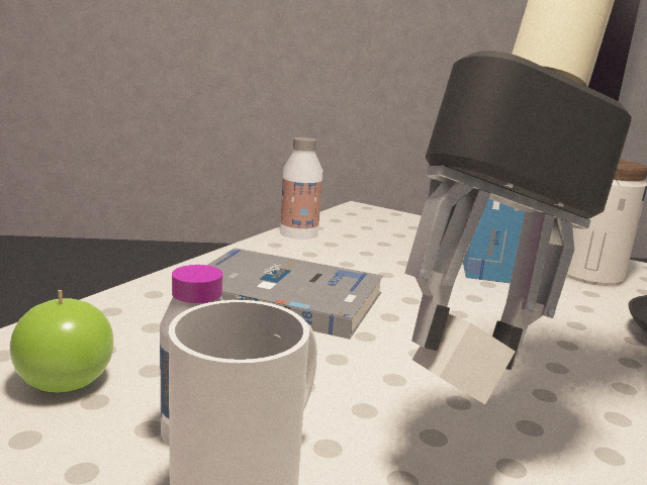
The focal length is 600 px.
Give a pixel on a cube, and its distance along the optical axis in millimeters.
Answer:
(467, 359), 323 millimeters

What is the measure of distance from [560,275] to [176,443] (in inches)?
9.05

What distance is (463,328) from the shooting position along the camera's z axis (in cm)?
32.4

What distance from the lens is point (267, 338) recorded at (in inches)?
13.37

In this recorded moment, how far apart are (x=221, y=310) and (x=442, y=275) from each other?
0.403 ft

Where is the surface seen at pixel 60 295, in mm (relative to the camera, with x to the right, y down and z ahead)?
(-181, 36, 411)

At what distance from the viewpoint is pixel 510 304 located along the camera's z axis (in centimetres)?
34.9

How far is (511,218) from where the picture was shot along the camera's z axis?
67.3cm

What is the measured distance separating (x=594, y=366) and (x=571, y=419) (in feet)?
0.33

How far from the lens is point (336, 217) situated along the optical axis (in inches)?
35.95

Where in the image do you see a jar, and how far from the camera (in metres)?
(611, 230), 0.685 metres

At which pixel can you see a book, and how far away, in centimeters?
(301, 288), 58.3 centimeters

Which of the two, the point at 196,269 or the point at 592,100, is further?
the point at 196,269

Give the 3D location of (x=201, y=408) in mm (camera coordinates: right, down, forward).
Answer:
(-57, 78, 281)

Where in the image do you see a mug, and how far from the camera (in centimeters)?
(239, 398), 27.7 centimeters

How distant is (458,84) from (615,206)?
443 millimetres

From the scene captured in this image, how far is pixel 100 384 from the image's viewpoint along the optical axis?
0.43 meters

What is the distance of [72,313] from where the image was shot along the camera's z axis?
0.41 m

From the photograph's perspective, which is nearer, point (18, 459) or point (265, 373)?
point (265, 373)

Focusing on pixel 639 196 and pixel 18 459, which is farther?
pixel 639 196

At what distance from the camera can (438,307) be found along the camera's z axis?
0.33m
